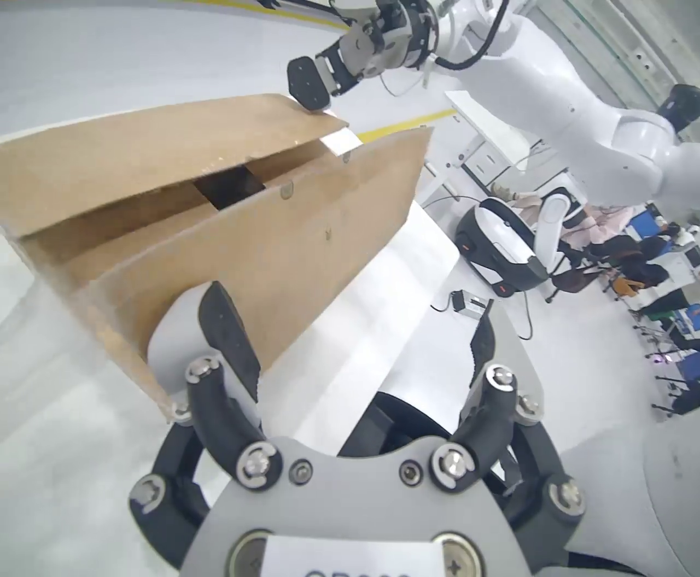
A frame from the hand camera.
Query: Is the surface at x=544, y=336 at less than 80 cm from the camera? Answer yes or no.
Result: No
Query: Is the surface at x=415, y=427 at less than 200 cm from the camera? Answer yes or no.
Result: Yes
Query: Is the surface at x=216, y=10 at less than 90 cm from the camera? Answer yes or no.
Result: No
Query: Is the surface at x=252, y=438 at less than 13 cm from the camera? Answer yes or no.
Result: Yes
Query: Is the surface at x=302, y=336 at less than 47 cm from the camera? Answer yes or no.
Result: Yes
